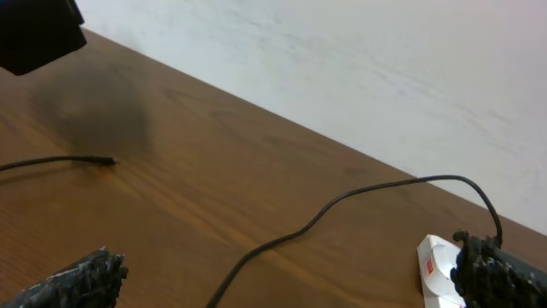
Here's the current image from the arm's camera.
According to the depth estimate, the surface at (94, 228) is 11.8 inches from the camera.
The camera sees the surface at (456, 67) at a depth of 20.4 inches.
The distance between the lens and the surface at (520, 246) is 20.0 inches.
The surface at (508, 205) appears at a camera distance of 22.8 inches.
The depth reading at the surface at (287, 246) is 14.0 inches.
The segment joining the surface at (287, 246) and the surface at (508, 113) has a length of 16.7 inches.
